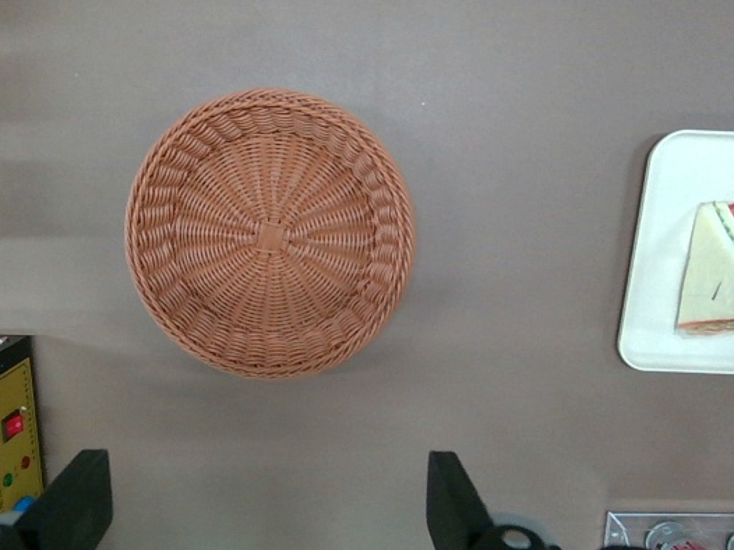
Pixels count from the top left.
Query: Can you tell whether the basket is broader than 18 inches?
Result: No
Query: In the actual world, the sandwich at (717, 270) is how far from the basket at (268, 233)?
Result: 18.3 inches
